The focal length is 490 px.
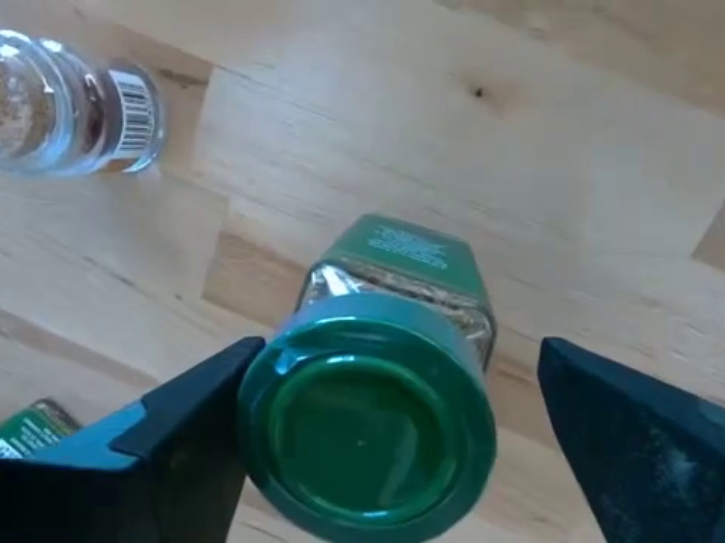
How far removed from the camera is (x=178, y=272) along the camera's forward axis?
196mm

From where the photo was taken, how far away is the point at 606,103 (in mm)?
158

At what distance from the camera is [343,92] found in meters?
0.169

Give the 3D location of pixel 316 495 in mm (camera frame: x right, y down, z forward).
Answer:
(-8, 38, 82)

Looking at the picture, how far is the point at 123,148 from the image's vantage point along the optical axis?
0.162 meters

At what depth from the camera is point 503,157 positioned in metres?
0.167

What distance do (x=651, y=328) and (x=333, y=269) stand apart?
0.430 ft

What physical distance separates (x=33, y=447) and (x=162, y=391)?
0.168 metres

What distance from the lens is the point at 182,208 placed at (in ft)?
0.620

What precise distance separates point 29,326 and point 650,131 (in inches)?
10.13

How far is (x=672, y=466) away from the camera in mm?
67

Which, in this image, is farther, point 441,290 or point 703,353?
point 703,353

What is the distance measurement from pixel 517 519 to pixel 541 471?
25 mm

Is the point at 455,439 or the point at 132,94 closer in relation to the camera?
the point at 455,439

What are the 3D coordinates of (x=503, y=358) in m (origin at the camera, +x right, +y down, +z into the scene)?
(0.053, 0.033, 0.184)

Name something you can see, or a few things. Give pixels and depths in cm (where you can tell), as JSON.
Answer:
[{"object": "green-lidded jar", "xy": [373, 415], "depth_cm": 7.8}, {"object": "clear jar", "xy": [40, 103]}]

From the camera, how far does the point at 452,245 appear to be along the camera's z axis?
0.511 ft

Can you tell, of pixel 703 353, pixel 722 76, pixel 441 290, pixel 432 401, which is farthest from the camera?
pixel 703 353
